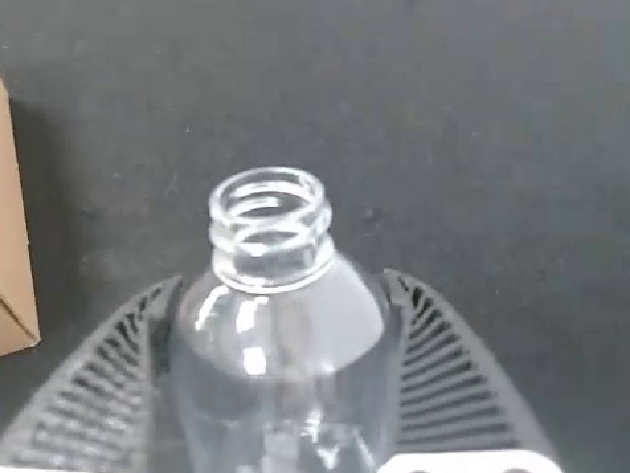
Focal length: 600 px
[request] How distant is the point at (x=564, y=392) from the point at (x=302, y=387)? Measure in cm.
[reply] 16.7cm
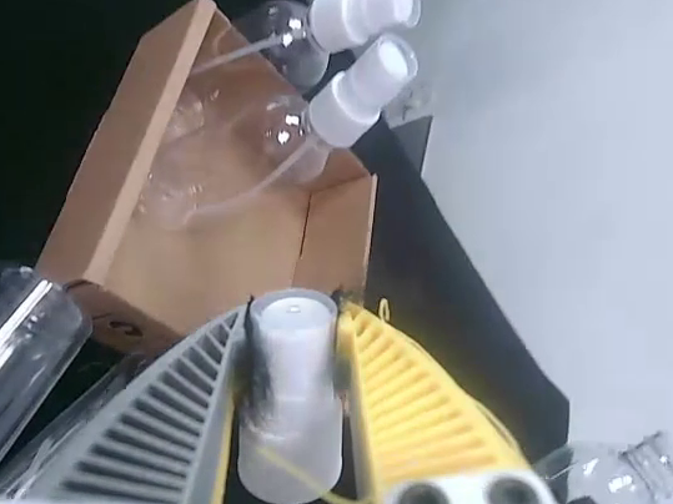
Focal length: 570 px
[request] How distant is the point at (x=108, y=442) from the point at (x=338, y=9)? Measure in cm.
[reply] 20.7cm
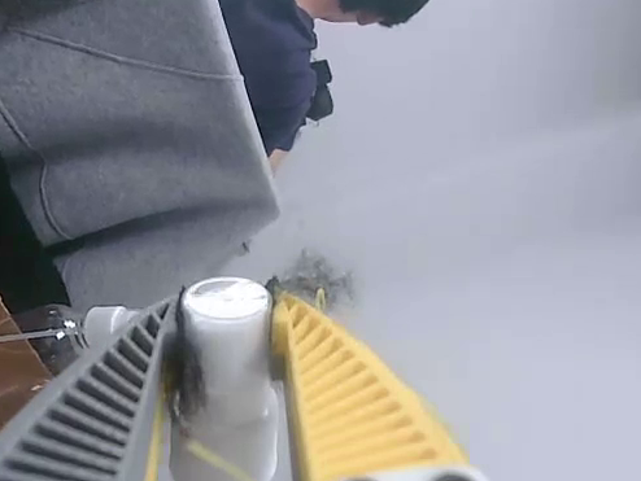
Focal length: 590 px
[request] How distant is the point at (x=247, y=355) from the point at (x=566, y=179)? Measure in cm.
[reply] 202.6cm
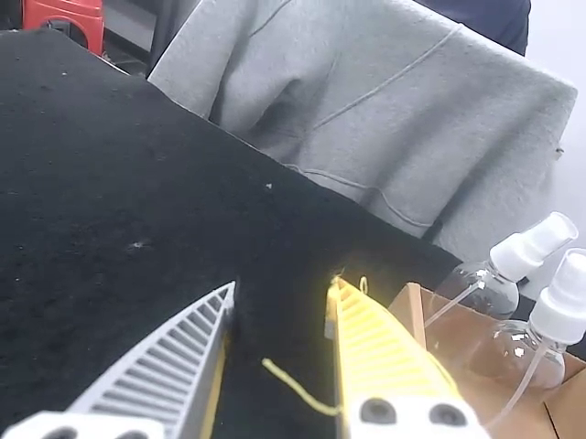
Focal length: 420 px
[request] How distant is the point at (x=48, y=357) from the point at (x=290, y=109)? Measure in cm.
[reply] 42.7cm
